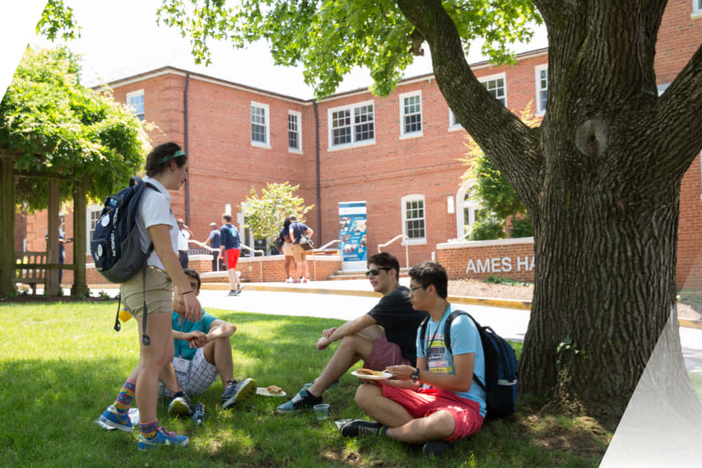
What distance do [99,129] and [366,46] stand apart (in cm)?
627

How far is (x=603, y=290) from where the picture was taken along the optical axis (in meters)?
4.78

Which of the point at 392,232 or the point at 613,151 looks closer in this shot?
the point at 613,151

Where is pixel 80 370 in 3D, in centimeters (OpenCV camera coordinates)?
(-255, 129, 615)

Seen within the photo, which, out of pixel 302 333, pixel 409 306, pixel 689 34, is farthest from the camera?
pixel 689 34

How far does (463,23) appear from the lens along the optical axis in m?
8.88

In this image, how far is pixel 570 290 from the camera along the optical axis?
16.1 ft

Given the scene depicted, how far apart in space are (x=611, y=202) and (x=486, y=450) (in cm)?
199

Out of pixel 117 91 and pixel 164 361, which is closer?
pixel 164 361

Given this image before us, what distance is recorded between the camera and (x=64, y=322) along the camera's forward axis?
9.57m

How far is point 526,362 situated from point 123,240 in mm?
3265

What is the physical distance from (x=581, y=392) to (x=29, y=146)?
11035mm

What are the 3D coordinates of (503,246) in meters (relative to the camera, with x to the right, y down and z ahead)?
(3.90, 0.31, 16.62)

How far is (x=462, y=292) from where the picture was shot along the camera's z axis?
49.2 ft

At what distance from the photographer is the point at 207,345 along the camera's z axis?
5.16 m

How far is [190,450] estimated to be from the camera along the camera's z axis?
4.08 meters

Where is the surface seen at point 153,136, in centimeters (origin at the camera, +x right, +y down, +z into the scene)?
(-753, -370, 2472)

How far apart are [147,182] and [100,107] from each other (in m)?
10.5

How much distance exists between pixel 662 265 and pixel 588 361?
0.89m

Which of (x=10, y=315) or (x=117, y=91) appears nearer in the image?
(x=10, y=315)

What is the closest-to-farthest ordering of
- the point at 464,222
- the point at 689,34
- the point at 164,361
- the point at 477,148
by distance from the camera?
the point at 164,361 < the point at 689,34 < the point at 477,148 < the point at 464,222

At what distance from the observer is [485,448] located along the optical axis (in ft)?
13.7

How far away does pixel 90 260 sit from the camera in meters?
25.8
